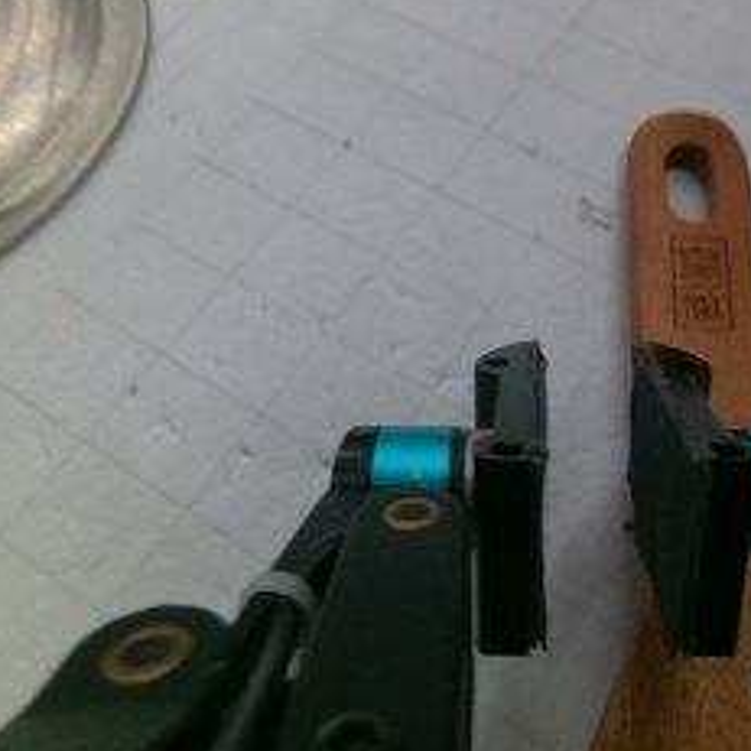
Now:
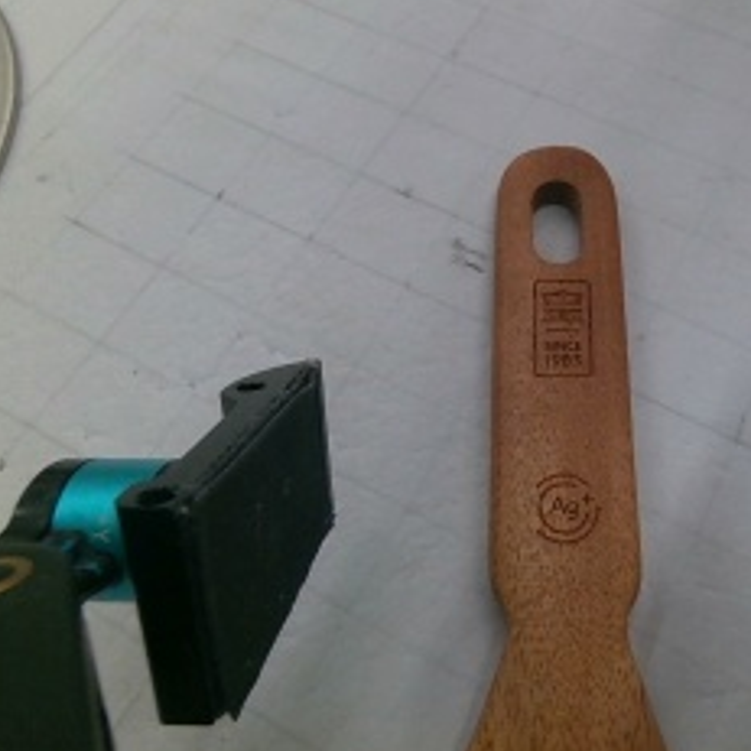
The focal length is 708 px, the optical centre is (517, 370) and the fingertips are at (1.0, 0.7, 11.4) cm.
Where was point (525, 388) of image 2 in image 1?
[666, 338]
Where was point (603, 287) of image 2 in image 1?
[739, 247]
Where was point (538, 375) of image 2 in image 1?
[678, 326]
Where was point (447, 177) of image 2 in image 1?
[572, 138]
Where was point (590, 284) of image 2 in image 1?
[726, 243]
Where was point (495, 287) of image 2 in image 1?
[629, 243]
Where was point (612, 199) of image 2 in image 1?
[744, 164]
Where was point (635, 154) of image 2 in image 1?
out of view
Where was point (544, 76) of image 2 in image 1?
[666, 47]
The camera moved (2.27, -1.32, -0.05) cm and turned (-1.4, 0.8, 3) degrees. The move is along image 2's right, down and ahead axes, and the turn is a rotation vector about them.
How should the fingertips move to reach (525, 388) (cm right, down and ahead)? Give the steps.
In image 1: (666, 338)
Lens distortion: small
Corrected for the turn = (666, 338) rotated by (1.4, -0.8, -3) degrees = (654, 313)
Parallax in x = 654 - 525 = 129 px
Pixels from centre = 654 - 517 = 137 px
Depth = (focal length * move right - pixels from centre * move ahead) / parallax = (708 * 2.27 - 137 * (-0.05)) / 129 = (1607.16 - (-6.85)) / 129 = 1614.01 / 129 = 12.5 cm
Right of the camera = (x - centre x) * depth / focal length = (525 - 517) * 12.5 / 708 = 0.1 cm
Down from the camera = (y - centre y) * depth / focal length = (388 - 370) * 12.5 / 708 = 0.3 cm
Offset = (right, down, depth) - fingertips = (0.1, 0.3, 12.5) - (1.0, 0.7, 11.4) = (-0.9, -0.4, 1.1) cm
Between the fingers? maybe
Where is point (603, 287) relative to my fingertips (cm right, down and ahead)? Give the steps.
In image 1: (739, 247)
Lens distortion: small
Corrected for the turn = (739, 247) rotated by (1.4, -0.8, -3) degrees = (722, 218)
Parallax in x = 722 - 603 = 119 px
Pixels from centre = 722 - 517 = 205 px
Depth = (focal length * move right - pixels from centre * move ahead) / parallax = (708 * 2.27 - 205 * (-0.05)) / 119 = (1607.16 - (-10.25)) / 119 = 1617.41 / 119 = 13.6 cm
Right of the camera = (x - centre x) * depth / focal length = (603 - 517) * 13.6 / 708 = 1.7 cm
Down from the camera = (y - centre y) * depth / focal length = (287 - 370) * 13.6 / 708 = -1.6 cm
Offset = (right, down, depth) - fingertips = (1.7, -1.6, 13.6) - (1.0, 0.7, 11.4) = (0.7, -2.3, 2.2) cm
Between the fingers? no
